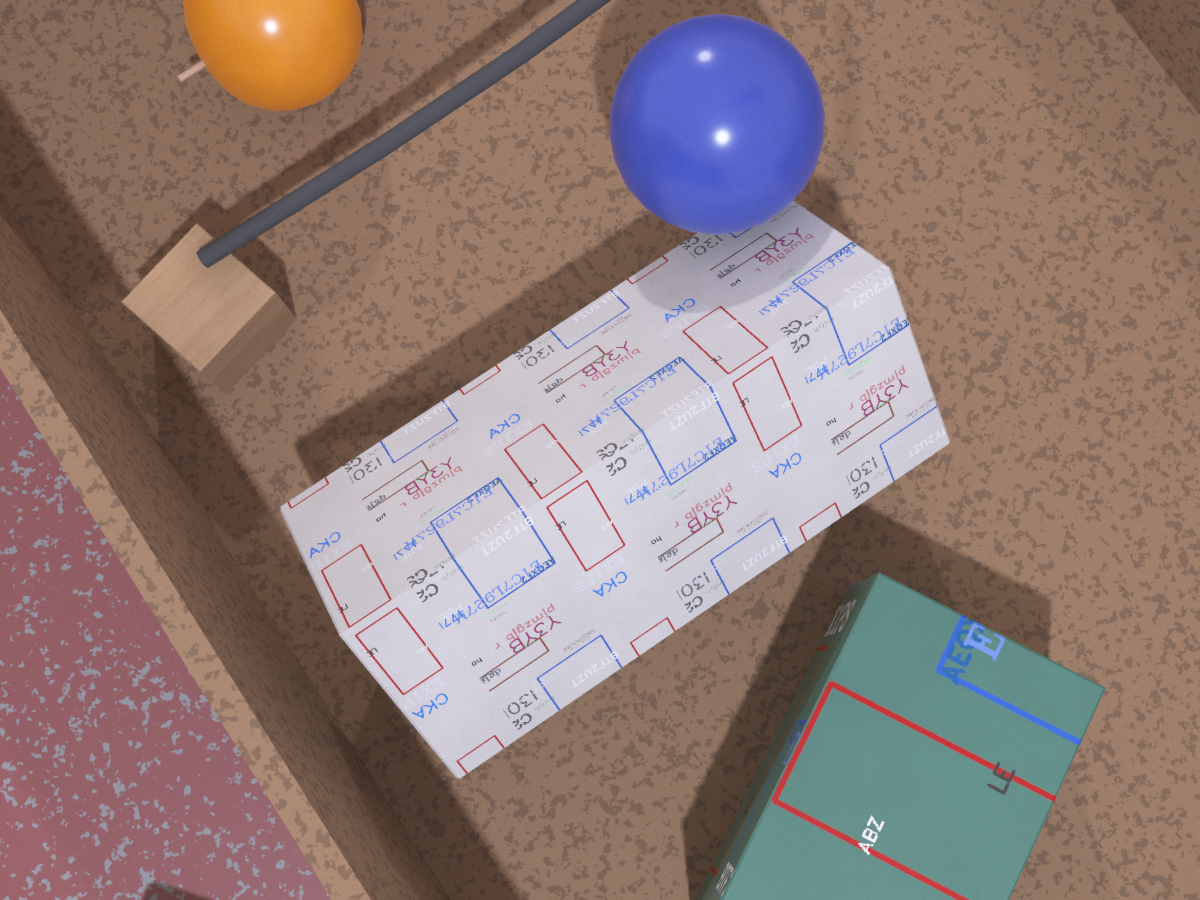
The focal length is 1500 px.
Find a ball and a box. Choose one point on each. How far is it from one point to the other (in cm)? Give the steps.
Ball: pixel (717, 124), depth ≈ 43.5 cm
Box: pixel (618, 478), depth ≈ 43.7 cm
Offset across the image ≈ 10.7 cm
Depth offset = 43.7 - 43.5 = 0.2 cm
Straight-line distance = sqrt(offset across the image^2 + depth offset^2) = sqrt(10.7^2 + 0.2^2) = 10.7 cm
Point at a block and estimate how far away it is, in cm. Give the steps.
Pixel: (210, 310)
Edges: (159, 262), (262, 354)
Span in pixels = sqrt((262 - 159)^2 + (354 - 262)^2) = 138 px
Actual span ≈ 4.9 cm
Depth = focal length * actual span / span in pixels = 1500 * 4.9 / 138 = 53.3 cm
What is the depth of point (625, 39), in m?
0.562
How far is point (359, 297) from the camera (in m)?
0.545
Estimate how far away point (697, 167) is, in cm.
44.1
